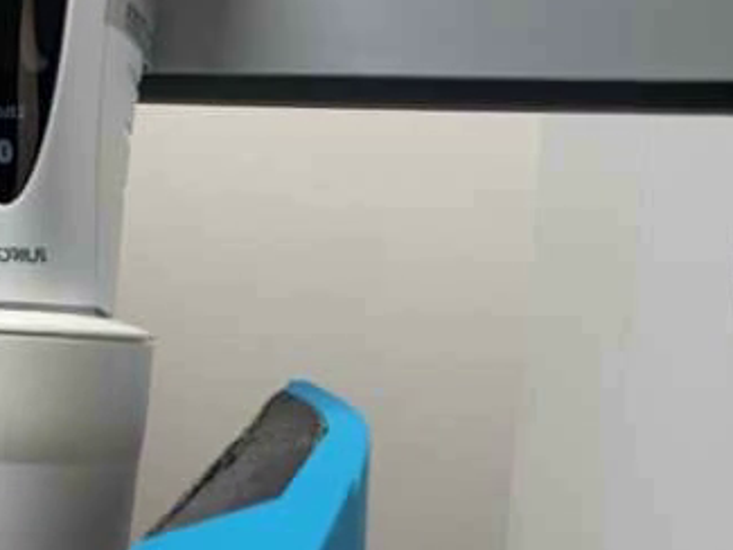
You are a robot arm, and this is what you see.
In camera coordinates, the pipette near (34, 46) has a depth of 0.159 m.
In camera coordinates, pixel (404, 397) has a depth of 0.774 m.
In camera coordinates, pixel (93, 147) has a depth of 0.162 m.
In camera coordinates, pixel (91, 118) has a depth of 0.161 m.
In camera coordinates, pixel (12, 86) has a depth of 0.159 m.
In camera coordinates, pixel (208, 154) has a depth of 0.797 m.
